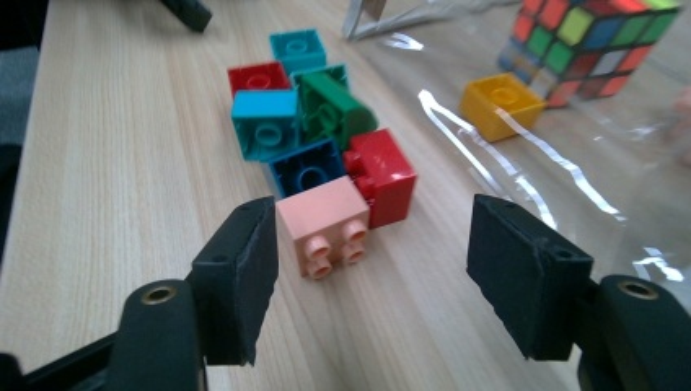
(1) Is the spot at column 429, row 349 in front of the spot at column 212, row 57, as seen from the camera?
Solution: yes
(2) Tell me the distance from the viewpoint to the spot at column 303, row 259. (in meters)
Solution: 0.140 meters
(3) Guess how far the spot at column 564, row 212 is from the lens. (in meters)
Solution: 0.176 meters
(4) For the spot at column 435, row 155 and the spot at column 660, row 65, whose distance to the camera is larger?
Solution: the spot at column 660, row 65
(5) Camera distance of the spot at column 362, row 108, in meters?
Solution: 0.153 meters
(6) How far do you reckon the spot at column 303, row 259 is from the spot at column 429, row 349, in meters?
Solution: 0.060 meters
